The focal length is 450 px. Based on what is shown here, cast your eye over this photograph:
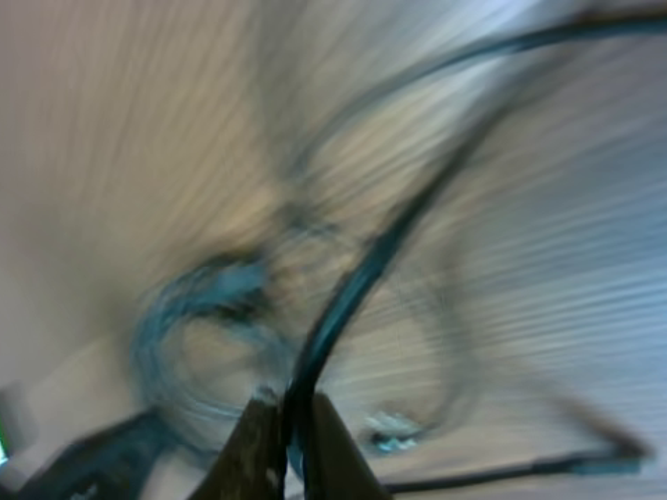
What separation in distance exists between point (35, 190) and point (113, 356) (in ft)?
0.564

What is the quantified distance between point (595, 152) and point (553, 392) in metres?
0.097

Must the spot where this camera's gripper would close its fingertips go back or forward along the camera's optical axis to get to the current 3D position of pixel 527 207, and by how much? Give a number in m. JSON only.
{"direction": "forward", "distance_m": 0.056}

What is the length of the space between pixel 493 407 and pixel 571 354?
1.85 inches

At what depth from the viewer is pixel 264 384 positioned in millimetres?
293

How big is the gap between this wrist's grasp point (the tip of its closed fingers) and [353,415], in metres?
0.176

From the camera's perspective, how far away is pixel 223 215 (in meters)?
0.232

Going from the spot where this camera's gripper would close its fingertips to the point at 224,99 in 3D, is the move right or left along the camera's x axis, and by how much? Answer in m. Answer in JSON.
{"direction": "left", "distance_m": 0.041}

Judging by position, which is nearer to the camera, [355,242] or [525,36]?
[525,36]

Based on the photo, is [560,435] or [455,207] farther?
[560,435]

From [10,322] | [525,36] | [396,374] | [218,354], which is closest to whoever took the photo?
[525,36]

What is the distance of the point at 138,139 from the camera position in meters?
0.237

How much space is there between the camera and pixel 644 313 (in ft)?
0.488

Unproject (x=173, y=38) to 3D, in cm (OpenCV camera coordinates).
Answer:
(-7.0, -9.3, 19.1)

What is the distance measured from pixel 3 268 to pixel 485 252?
1.714 feet

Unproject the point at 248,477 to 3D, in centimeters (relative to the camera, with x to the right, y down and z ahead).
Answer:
(-1.2, 3.1, 6.0)

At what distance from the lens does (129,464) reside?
27.0 cm

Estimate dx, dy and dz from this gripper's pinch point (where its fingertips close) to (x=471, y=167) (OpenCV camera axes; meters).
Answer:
(0.053, -0.062, 0.059)

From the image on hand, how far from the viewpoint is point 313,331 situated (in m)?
0.240

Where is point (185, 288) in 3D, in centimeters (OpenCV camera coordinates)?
(-9.6, 2.5, 28.7)

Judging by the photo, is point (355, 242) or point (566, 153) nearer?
point (566, 153)

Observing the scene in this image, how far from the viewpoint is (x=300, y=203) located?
0.200 m

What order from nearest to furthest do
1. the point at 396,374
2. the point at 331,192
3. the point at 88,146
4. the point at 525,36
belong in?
the point at 525,36
the point at 331,192
the point at 396,374
the point at 88,146

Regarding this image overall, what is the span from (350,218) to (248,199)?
56 mm

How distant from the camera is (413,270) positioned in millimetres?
187

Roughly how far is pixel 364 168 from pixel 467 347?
8.6cm

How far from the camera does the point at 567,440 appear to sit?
190mm
